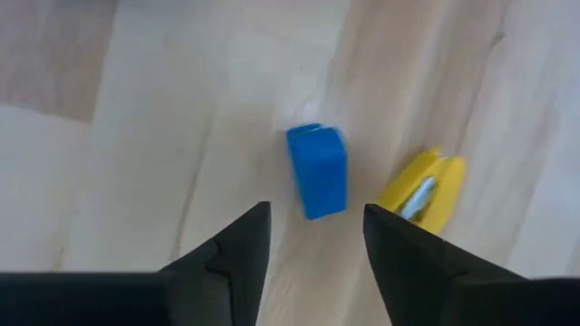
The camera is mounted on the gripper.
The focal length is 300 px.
The photo places the blue stapler near (318, 170) at a depth of 4.6 inches.
Measured in the wrist cam image, the blue stapler near (318, 170)'s vertical distance from the end effector's aim line is 0.5 inches up.
